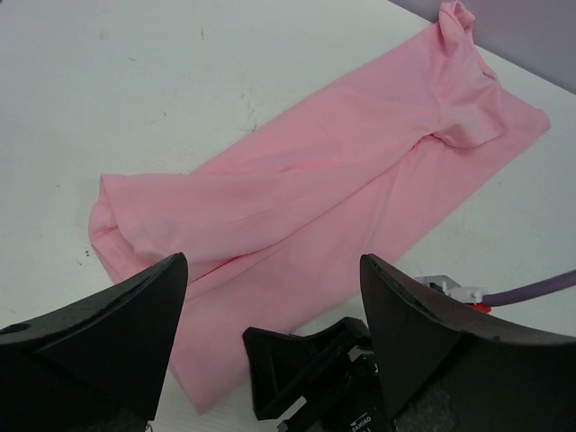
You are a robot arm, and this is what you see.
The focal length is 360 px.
The side offset from the fingertips to the pink fabric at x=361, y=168 works out to 0.090 m to the right.
The fingertips would draw level with the pink fabric after a forward move of 0.231 m.
